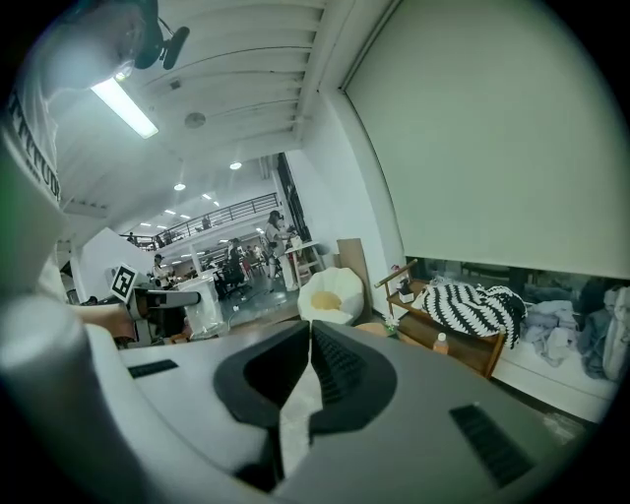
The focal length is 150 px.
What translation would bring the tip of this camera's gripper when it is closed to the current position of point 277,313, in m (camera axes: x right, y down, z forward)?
(-0.543, 0.887, 2.014)

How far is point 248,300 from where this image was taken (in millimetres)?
2843

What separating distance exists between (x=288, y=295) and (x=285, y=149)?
251.5 centimetres

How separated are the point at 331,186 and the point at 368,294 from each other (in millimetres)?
1426

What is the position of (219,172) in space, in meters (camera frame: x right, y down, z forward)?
(-3.913, -3.260, 5.151)

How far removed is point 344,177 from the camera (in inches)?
57.39

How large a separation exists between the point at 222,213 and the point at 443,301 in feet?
22.219

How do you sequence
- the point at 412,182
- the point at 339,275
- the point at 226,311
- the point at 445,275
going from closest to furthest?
1. the point at 412,182
2. the point at 445,275
3. the point at 339,275
4. the point at 226,311

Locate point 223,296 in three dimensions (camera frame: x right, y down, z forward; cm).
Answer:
(-236.6, 120.2, 350.7)

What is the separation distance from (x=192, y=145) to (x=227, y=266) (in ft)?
9.179

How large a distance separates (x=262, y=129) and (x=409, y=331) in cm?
291.2

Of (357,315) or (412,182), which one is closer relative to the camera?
(412,182)

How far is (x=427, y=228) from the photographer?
97.0 cm

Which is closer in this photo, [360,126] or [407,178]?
[407,178]

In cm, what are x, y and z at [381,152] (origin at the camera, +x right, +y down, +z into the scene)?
(59.9, -87.6, 110.6)

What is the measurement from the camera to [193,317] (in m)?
0.229

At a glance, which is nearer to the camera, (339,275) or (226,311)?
(339,275)

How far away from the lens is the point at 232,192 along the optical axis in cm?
546.8

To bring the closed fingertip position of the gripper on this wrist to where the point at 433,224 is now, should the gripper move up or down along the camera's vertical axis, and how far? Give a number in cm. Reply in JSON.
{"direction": "up", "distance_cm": 24.7}

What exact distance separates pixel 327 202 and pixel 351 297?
1.343 metres

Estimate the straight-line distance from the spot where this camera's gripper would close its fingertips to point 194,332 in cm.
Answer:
27.3

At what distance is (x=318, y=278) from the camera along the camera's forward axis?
83.38 inches

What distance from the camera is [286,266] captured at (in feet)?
8.627

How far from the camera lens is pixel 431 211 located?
89.1cm

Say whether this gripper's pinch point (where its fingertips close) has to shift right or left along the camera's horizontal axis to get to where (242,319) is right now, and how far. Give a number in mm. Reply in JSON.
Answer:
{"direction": "left", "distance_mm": 1124}

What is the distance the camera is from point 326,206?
7.116 ft

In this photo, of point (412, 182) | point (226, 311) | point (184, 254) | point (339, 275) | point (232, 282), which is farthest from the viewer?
point (184, 254)
